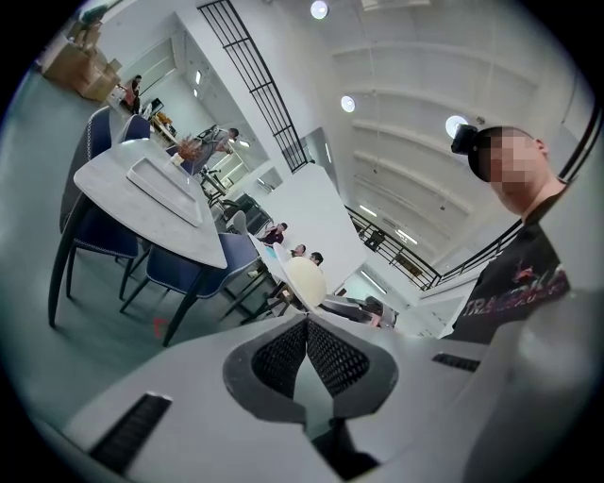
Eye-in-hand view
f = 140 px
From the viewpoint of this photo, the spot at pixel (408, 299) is 3348 millimetres away.
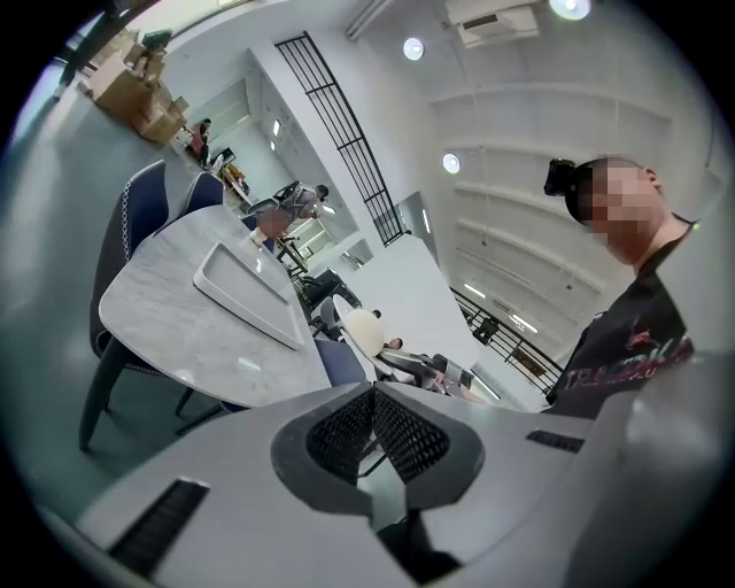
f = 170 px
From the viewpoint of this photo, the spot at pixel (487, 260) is 5324 millimetres away.
